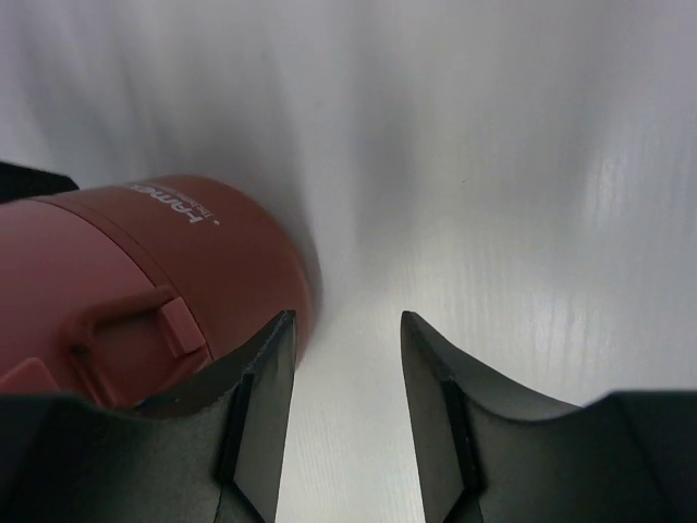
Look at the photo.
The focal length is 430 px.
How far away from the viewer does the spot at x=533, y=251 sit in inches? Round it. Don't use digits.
seven inches
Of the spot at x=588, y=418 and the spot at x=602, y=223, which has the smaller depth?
the spot at x=588, y=418
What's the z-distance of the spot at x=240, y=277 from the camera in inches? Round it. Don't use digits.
seven inches
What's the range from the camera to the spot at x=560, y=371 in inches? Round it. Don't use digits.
eight inches
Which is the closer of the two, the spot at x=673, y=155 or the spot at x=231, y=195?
the spot at x=673, y=155
